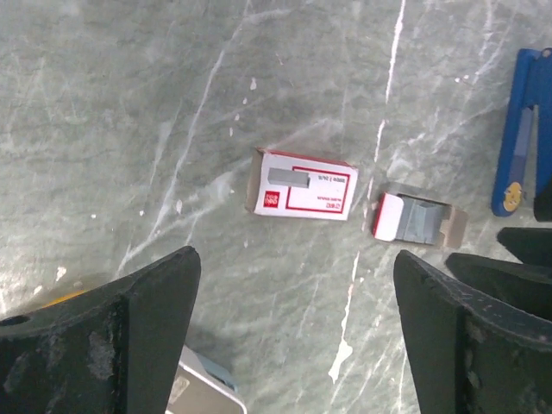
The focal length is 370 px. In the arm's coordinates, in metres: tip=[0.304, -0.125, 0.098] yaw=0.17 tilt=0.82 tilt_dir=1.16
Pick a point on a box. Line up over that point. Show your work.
Box: pixel (299, 185)
Spot straight below the gripper: (225, 207)
Gap right in the picture: about 0.043 m
Gap up in the picture: about 0.013 m
Picture right, in the arm's axes = (cos(yaw), sin(yaw)) = (cos(0.17), sin(0.17)) = (0.986, 0.169)
Picture up, in the arm's axes = (-sin(yaw), cos(yaw)) = (-0.169, 0.986)
Move = gap right * picture right + gap up * picture up = 0.043 * (0.986, 0.169) + 0.013 * (-0.169, 0.986) = (0.040, 0.020) m
Target = tip + move = (0.304, -0.125) + (0.040, 0.020) = (0.344, -0.105) m
Distance to move = sqrt(0.040^2 + 0.020^2) = 0.045 m
Lined up before moving (within 0.02 m)? 0.045 >= 0.02, so no
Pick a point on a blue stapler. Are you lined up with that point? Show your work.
Blue stapler: pixel (543, 82)
Spot straight below the gripper: (225, 207)
Gap right in the picture: about 0.271 m
Gap up in the picture: about 0.086 m
Picture right, in the arm's axes = (cos(yaw), sin(yaw)) = (cos(0.17), sin(0.17)) = (0.986, 0.169)
Picture up, in the arm's axes = (-sin(yaw), cos(yaw)) = (-0.169, 0.986)
Move = gap right * picture right + gap up * picture up = 0.271 * (0.986, 0.169) + 0.086 * (-0.169, 0.986) = (0.253, 0.131) m
Target = tip + move = (0.304, -0.125) + (0.253, 0.131) = (0.557, 0.006) m
Distance to move = sqrt(0.253^2 + 0.131^2) = 0.285 m
Lined up (within 0.02 m)? 0.285 >= 0.02, so no
